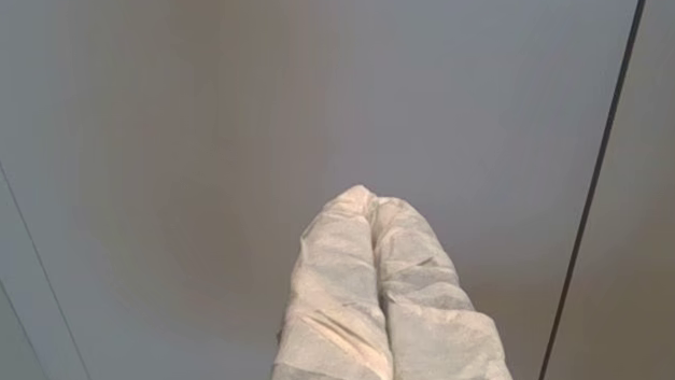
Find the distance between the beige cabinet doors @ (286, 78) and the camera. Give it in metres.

It's 0.459 metres away.

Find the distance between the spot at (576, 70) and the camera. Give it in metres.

It's 0.438 metres away.

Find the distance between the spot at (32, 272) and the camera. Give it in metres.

It's 0.586 metres away.

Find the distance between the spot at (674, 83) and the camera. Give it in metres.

It's 0.439 metres away.

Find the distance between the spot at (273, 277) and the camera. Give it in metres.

It's 0.557 metres away.

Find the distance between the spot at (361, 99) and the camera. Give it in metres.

It's 0.463 metres away.

